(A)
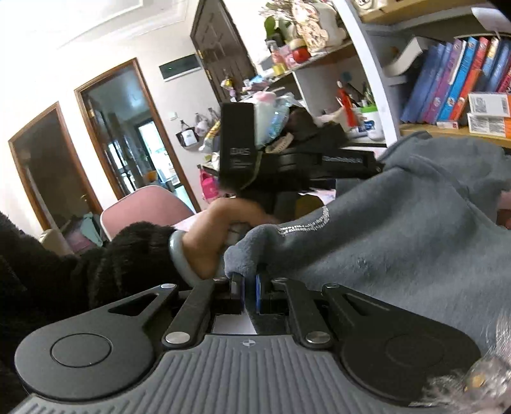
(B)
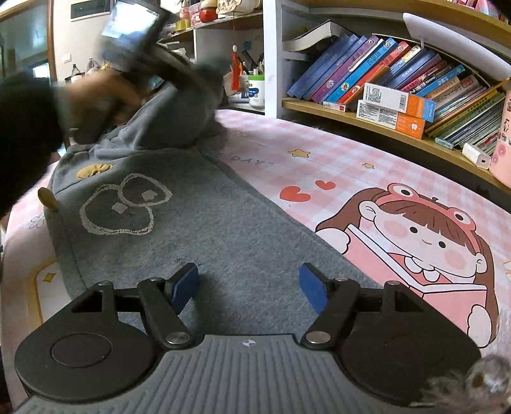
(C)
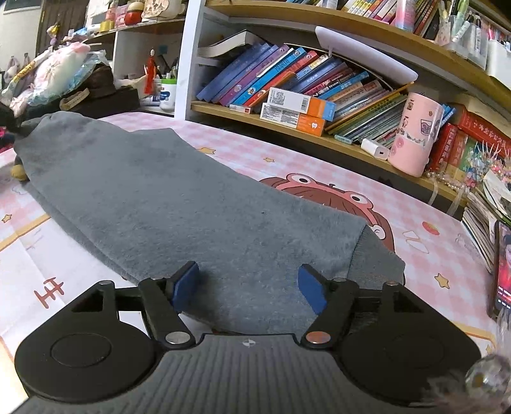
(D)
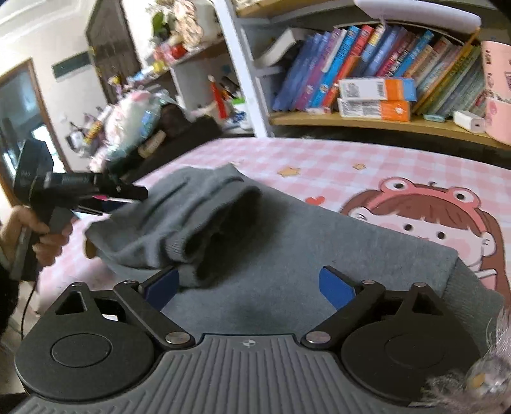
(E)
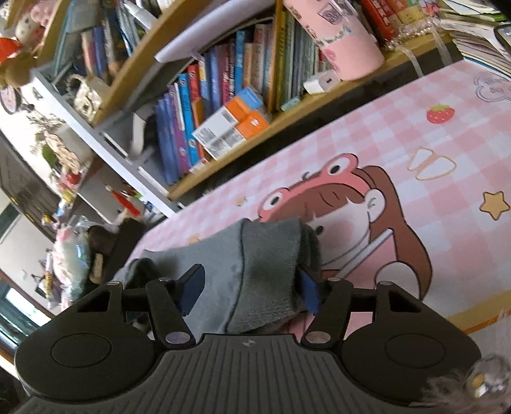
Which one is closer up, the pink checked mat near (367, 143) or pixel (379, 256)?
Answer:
Pixel (379, 256)
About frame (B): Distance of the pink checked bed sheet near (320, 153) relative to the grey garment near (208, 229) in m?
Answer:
~0.24 meters
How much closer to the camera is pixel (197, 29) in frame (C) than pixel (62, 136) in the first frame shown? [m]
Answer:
1.79 meters
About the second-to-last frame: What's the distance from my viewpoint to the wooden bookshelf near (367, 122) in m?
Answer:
~0.39 meters
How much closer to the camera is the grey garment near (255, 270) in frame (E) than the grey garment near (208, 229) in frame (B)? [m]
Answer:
0.05 meters
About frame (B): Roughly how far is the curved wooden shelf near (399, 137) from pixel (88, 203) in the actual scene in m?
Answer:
~0.51 meters
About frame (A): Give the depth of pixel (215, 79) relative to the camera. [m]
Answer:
~2.36 meters
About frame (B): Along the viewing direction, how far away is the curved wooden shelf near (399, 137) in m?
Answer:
~0.37 meters
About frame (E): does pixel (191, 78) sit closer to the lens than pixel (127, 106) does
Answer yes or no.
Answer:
Yes
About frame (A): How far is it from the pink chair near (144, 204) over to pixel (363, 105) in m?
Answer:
~0.84 meters
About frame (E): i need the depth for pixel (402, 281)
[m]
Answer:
~0.12 meters
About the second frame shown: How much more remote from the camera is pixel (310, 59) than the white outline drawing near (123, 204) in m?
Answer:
~0.29 meters
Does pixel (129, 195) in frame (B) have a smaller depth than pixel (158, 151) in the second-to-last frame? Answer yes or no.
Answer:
Yes
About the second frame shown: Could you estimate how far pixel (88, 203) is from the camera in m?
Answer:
~0.24 meters
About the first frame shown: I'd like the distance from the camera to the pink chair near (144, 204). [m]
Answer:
~0.79 meters
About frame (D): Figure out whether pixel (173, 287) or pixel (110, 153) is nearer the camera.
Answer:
Pixel (173, 287)
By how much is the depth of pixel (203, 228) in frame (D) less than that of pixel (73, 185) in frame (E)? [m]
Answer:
0.56 meters
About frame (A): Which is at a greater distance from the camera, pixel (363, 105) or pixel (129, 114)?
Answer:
Pixel (129, 114)
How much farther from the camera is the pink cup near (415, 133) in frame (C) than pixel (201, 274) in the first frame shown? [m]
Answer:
0.15 meters
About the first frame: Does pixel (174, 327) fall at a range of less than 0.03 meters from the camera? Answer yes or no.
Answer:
No
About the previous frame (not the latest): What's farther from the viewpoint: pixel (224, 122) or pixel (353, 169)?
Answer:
Pixel (224, 122)
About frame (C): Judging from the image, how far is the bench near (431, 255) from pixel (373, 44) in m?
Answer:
~0.48 meters
